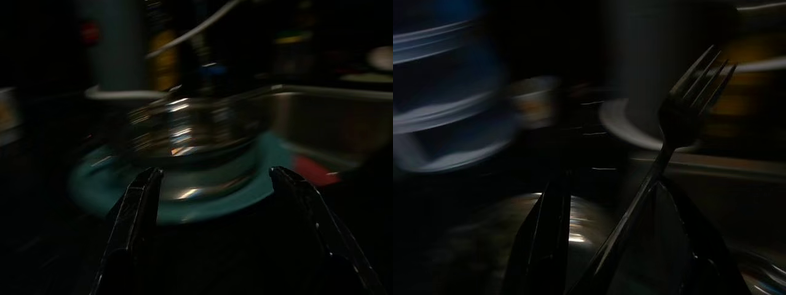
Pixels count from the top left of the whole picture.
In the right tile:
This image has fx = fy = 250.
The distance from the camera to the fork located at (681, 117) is 13.5 cm.
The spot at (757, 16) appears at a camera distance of 31.4 cm.
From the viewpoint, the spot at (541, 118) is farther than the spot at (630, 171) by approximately 11.0 cm.
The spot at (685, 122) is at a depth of 13.5 cm.
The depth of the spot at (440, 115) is 38.4 cm.
